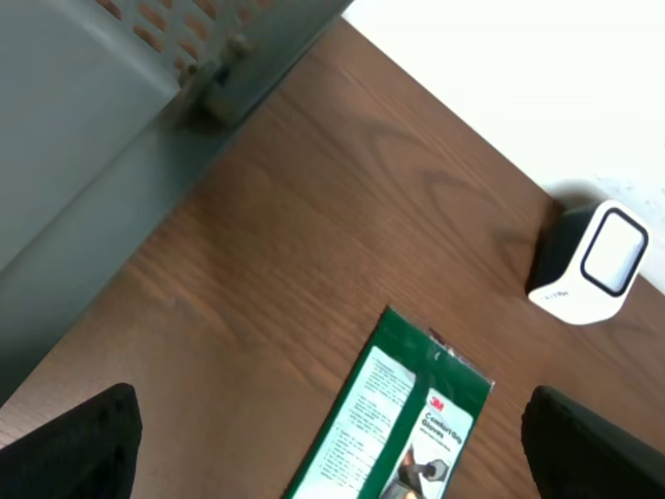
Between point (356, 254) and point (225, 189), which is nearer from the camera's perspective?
point (225, 189)

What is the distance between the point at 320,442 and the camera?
376 millimetres

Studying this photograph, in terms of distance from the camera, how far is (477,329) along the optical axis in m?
0.477

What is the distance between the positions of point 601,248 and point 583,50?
202 millimetres

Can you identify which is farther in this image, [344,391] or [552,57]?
[552,57]

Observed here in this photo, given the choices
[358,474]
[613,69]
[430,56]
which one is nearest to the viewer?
[358,474]

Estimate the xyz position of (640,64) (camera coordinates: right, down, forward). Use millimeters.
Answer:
(273, -164, 394)

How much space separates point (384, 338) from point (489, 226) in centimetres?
19.4

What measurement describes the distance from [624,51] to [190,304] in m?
0.431

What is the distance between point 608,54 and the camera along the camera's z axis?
399 mm

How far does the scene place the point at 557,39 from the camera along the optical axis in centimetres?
40.9

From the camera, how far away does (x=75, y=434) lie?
7.2 centimetres

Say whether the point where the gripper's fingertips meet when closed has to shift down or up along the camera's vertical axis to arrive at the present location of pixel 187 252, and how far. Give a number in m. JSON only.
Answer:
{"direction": "up", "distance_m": 0.031}

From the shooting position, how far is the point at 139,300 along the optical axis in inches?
13.64

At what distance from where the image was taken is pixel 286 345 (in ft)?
1.270

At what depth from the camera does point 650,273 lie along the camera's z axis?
2.010ft

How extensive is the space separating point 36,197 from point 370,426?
0.322 m

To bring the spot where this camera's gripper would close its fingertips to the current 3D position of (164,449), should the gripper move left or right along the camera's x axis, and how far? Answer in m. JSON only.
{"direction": "left", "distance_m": 0.124}

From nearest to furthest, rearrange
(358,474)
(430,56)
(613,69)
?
1. (358,474)
2. (613,69)
3. (430,56)

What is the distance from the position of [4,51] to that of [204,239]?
0.203 m

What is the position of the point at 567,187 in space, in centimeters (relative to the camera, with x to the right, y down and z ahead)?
(29.0, -7.6, 55.2)

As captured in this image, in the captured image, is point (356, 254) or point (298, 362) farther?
point (356, 254)

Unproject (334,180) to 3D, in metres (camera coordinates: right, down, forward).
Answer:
(0.002, -0.067, 0.441)

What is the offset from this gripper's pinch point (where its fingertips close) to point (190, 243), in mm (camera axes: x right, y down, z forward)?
(-116, -39, 276)

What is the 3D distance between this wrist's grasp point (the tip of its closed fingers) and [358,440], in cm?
31.8

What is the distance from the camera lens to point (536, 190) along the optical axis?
1.841ft

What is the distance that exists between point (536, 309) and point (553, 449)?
0.479m
